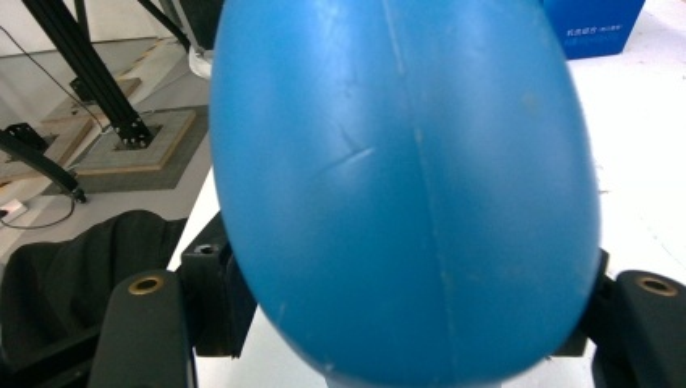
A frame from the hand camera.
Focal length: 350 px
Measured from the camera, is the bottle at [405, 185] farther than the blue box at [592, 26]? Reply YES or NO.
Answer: NO
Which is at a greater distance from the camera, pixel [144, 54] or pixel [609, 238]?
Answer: Pixel [144, 54].
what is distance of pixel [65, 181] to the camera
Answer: About 1.28 metres from the camera.
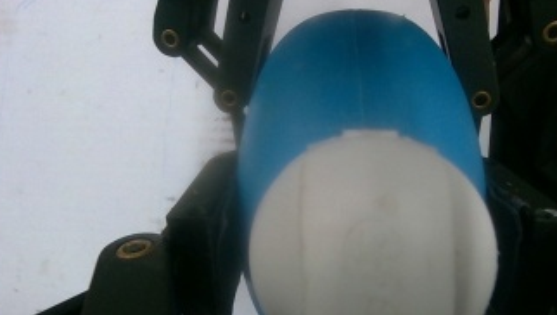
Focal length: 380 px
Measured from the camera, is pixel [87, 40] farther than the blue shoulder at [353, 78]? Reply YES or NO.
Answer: YES
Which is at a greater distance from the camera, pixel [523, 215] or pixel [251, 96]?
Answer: Pixel [251, 96].
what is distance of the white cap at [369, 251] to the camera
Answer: About 0.05 metres from the camera.
